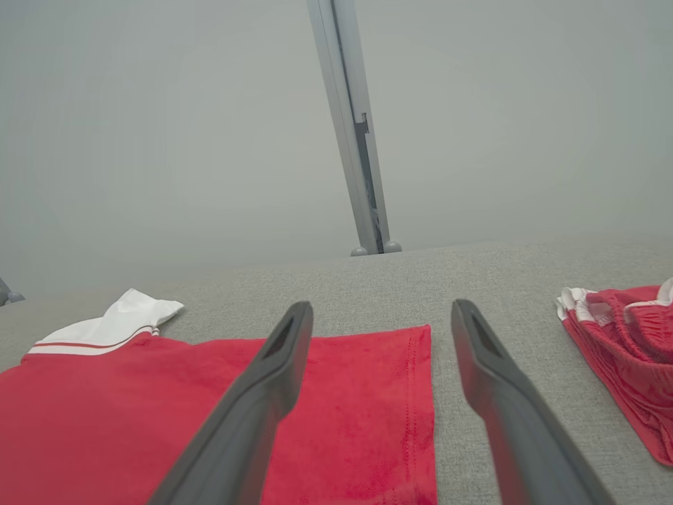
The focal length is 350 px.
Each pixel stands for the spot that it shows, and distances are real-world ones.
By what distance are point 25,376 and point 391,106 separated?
0.627 m

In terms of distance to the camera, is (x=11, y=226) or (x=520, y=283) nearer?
(x=520, y=283)

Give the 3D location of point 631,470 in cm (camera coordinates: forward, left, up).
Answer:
(15.8, -16.0, -11.9)

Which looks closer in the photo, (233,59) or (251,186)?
(233,59)

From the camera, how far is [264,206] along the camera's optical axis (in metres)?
0.766

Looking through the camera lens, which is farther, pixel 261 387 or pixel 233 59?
pixel 233 59

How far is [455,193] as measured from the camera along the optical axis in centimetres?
68.5

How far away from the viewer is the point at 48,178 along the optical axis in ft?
2.704

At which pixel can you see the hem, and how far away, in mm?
(421, 402), 219 mm

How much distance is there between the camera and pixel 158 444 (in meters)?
0.237

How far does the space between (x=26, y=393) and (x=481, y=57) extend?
73.4 cm

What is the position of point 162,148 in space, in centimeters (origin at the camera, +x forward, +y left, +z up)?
(74.7, 34.5, 20.6)

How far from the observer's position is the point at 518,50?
1.839 feet

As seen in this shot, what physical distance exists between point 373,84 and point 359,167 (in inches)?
5.85

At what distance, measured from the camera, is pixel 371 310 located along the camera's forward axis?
337 millimetres

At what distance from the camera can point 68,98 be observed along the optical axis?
0.735 metres

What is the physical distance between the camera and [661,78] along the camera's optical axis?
1.724 feet

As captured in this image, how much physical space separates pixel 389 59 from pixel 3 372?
0.669m
